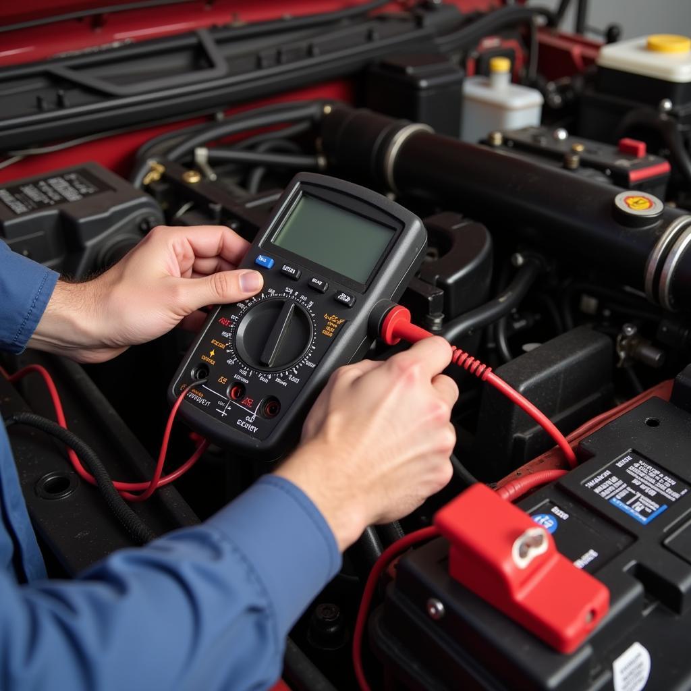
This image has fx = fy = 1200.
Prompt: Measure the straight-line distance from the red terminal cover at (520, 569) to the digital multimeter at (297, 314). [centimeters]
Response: Roughly 24.2 centimeters

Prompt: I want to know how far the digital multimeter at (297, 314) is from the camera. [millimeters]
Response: Roughly 764 millimeters

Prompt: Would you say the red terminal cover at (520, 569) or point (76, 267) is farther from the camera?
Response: Point (76, 267)

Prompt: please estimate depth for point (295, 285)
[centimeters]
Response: Roughly 77.6 centimeters

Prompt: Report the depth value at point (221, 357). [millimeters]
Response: Roughly 772 millimeters

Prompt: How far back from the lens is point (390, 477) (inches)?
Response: Roughly 26.3 inches

